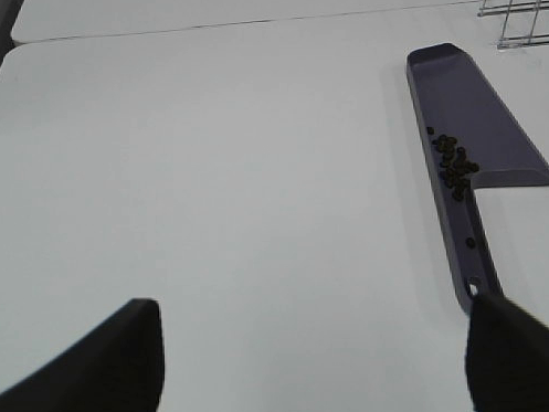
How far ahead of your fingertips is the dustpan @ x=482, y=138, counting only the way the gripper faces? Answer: 37.9 cm.
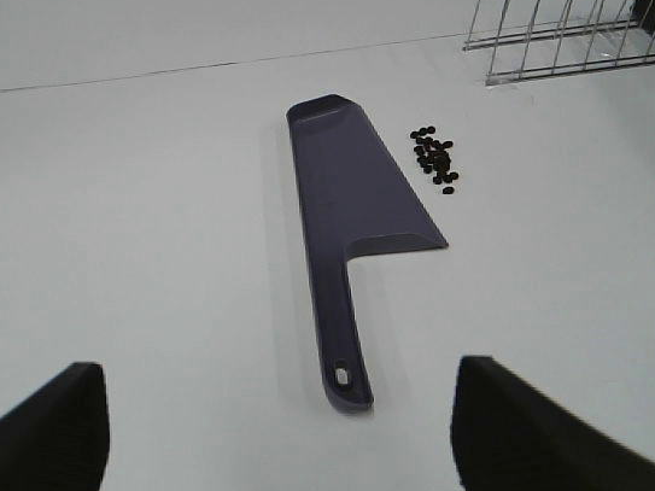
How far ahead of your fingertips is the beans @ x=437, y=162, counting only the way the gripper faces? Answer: 40.3 cm.
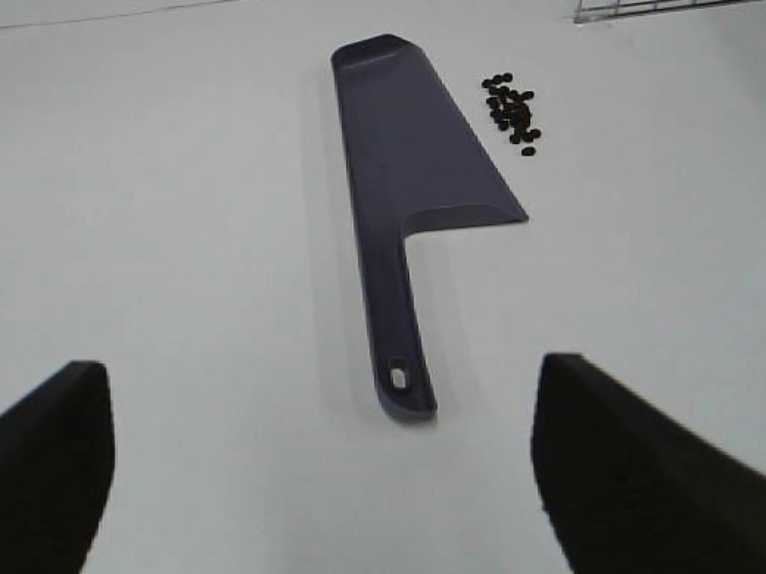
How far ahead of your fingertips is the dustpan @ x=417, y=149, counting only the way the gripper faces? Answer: 38.3 cm.
